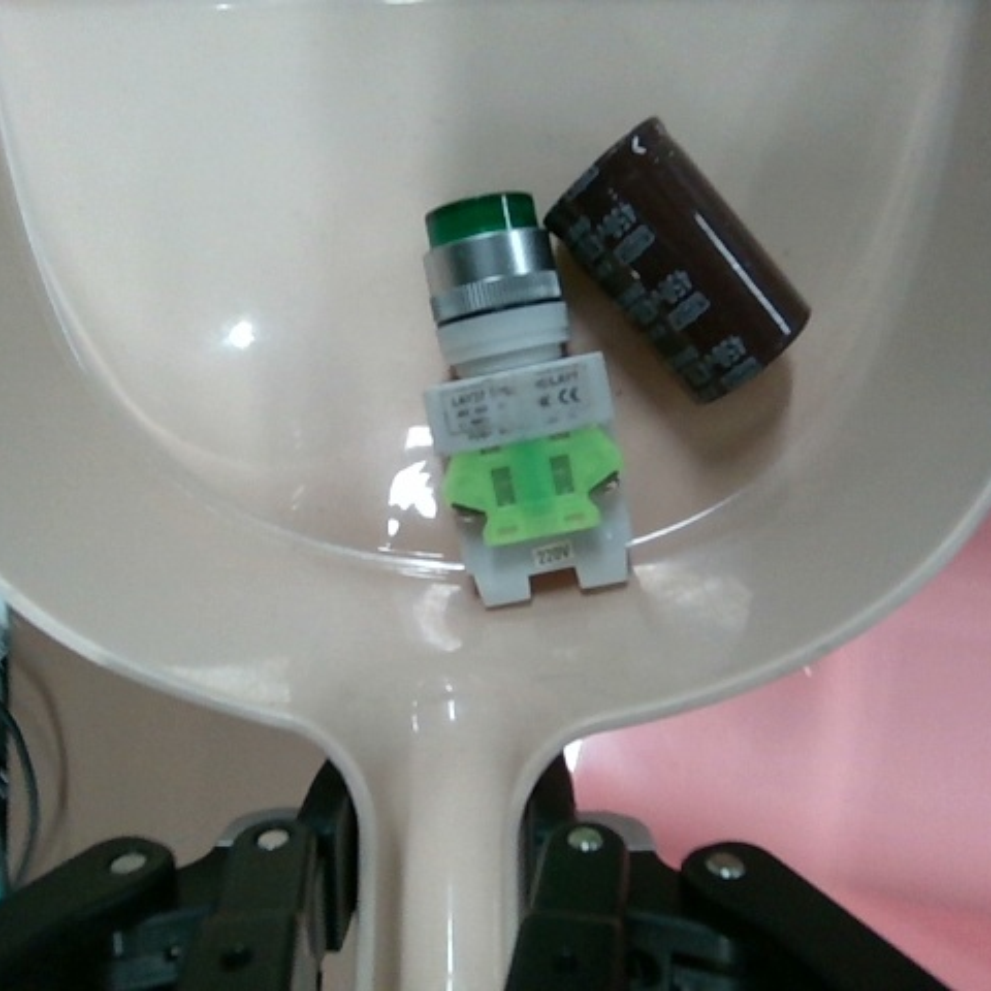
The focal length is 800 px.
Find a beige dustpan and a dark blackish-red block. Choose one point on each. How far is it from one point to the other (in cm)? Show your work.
Beige dustpan: at (205, 312), depth ~ 20.5 cm
Dark blackish-red block: at (682, 259), depth ~ 18.0 cm
Offset in the image plane ~ 11.7 cm
Depth offset = 20.5 - 18.0 = 2.5 cm
Distance = sqrt(offset in the image plane**2 + depth offset**2) = sqrt(11.7**2 + 2.5**2) = 12.0 cm
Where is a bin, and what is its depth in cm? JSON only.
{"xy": [944, 783], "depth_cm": 37.6}
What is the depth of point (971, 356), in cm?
16.9
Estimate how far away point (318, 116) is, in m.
0.199
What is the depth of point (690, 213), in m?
0.177
